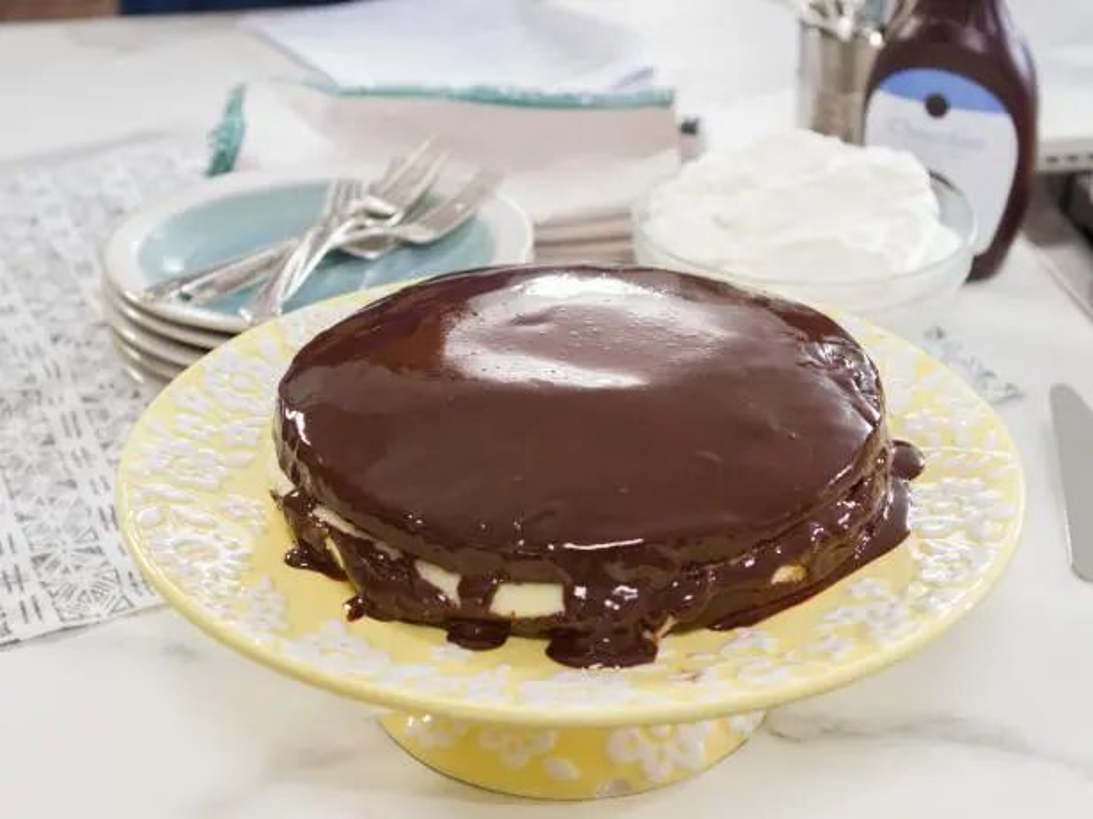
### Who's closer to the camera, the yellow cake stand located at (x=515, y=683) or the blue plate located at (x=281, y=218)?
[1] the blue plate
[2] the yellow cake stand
2

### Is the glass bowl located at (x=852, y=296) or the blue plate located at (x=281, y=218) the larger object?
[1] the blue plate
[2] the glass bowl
1

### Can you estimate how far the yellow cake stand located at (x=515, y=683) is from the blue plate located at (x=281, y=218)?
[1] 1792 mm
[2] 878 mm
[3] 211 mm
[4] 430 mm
4

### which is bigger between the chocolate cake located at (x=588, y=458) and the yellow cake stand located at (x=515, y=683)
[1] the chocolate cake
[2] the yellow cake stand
2

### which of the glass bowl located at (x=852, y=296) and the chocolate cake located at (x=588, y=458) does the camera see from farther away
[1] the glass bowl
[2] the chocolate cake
1

